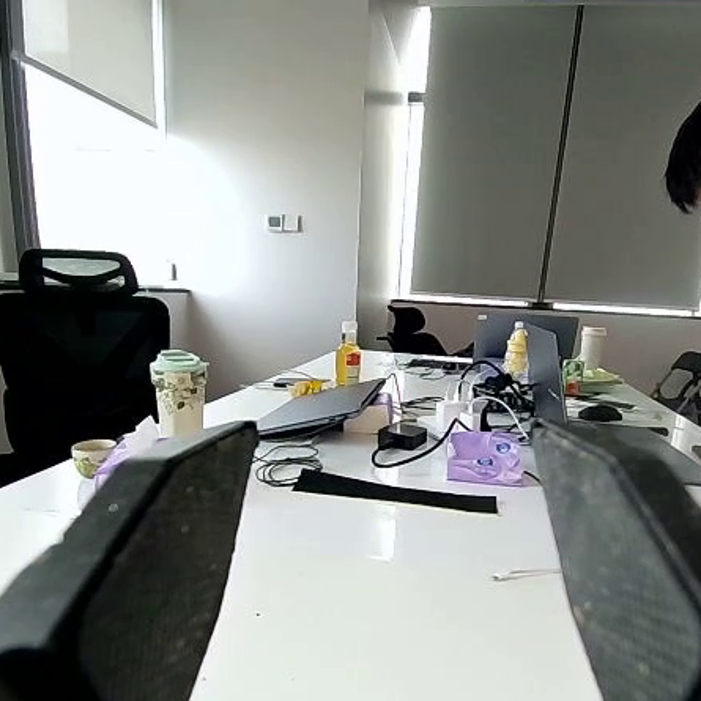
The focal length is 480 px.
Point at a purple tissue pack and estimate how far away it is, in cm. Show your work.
Pixel: (481, 457)
Edge pixels: (449, 459), (520, 459)
Span in pixels = 520 - 449 = 71 px
Actual span: about 10.9 cm
Distance from the camera = focal length * actual span / span in pixels = 480 * 10.9 / 71 = 73.7 cm
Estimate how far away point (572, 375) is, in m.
1.472
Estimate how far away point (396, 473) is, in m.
0.757
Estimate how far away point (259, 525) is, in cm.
57.8
